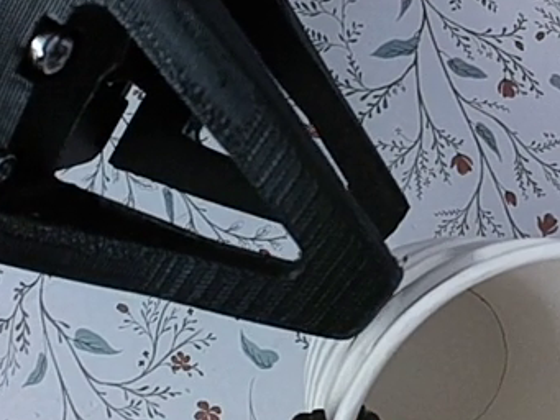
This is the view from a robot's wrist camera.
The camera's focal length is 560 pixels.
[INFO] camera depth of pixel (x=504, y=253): 8.5 cm
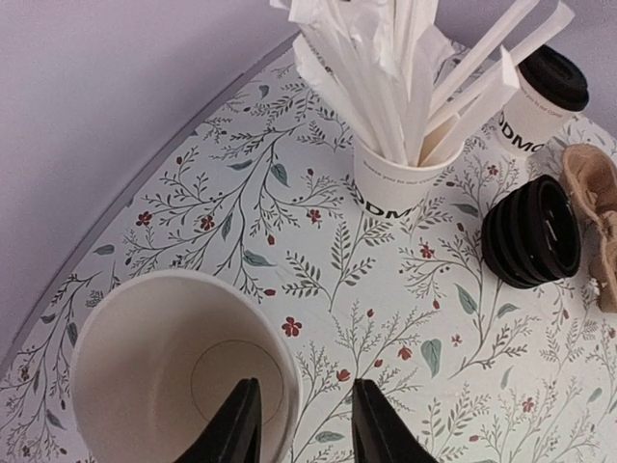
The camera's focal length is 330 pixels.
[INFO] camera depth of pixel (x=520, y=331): 25.6 cm
